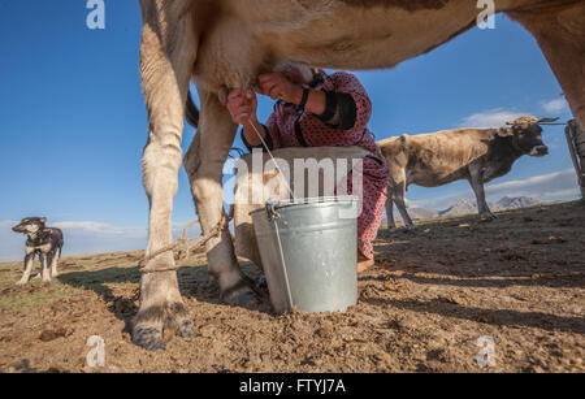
Would the woman make it through a 0.68 m-wide passage? True or false?
True.
How long is the cow at (458, 160) in reality, in meters?
1.92
Test: the metal bucket at (310, 252) width greater than 0.1 m? True or false?
True.
How far away does the metal bucket at (310, 252) sit from the point where this was shot, in meters?
0.90
